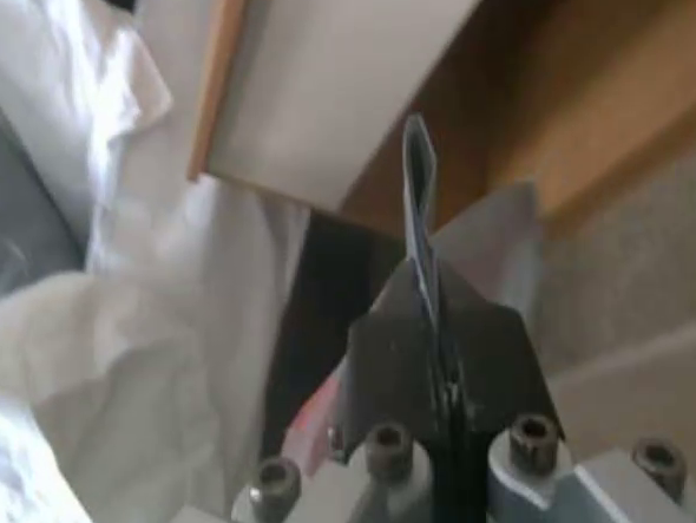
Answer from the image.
**Looking at this photo, would you say the spot at pixel column 293, row 113 is nearer to the camera than the spot at pixel column 247, row 1?**
Nope.

**Looking at this photo, would you say the spot at pixel column 368, row 24 is nearer to the camera than the spot at pixel column 123, row 376?**
Yep.

**Looking at this photo, would you say the spot at pixel column 680, row 19 is nearer to the camera than the spot at pixel column 156, row 249?**
Yep.

**Measure how far the spot at pixel column 602, row 171 and the spot at pixel column 123, row 376 are from each other. Reply in plain English.**
The estimated distance from the spot at pixel column 123, row 376 to the spot at pixel column 602, row 171 is 50.7 centimeters.

**Find the depth of the spot at pixel column 602, row 171. Reply in plain English.**
The spot at pixel column 602, row 171 appears at a camera distance of 59.2 centimeters.

